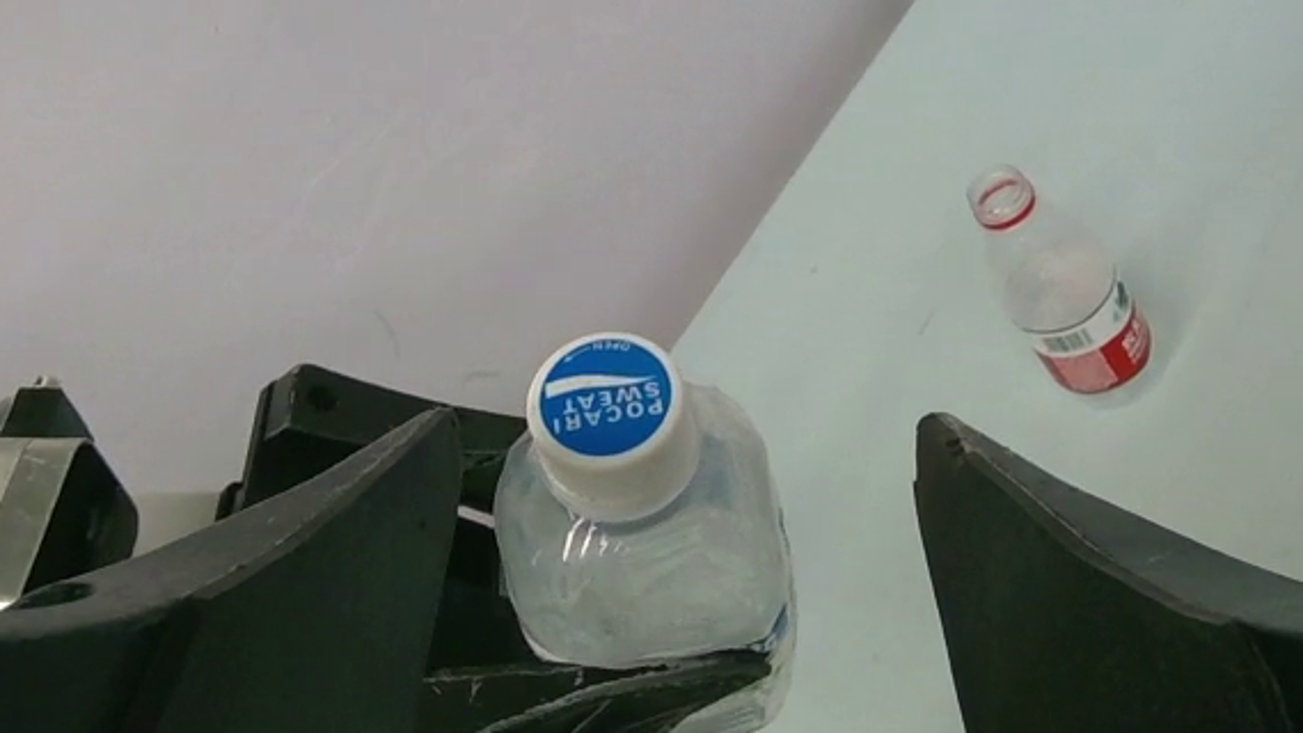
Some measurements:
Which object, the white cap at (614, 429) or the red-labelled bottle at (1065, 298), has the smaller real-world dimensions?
The white cap
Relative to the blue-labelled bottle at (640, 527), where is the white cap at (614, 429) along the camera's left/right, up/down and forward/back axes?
Left by 0 centimeters; up by 2 centimeters; back by 2 centimeters
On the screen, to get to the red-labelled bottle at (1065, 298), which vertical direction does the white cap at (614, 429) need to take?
Up
